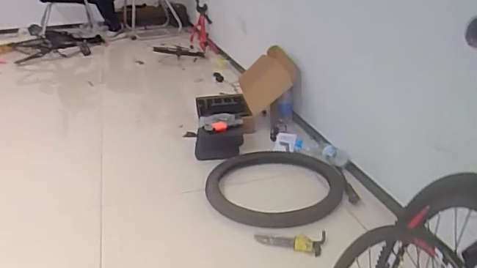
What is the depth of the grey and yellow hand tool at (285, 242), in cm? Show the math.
Opposite edges: (254, 238), (325, 234)
True size across the line of sight ≈ 21.5 cm
Size in the image = √((325 - 254)² + (238 - 234)²) = 71 px
Focal length ≈ 450 px
Depth = focal length × true size / size in the image = 450 × 21.5 / 71 = 136.3 cm
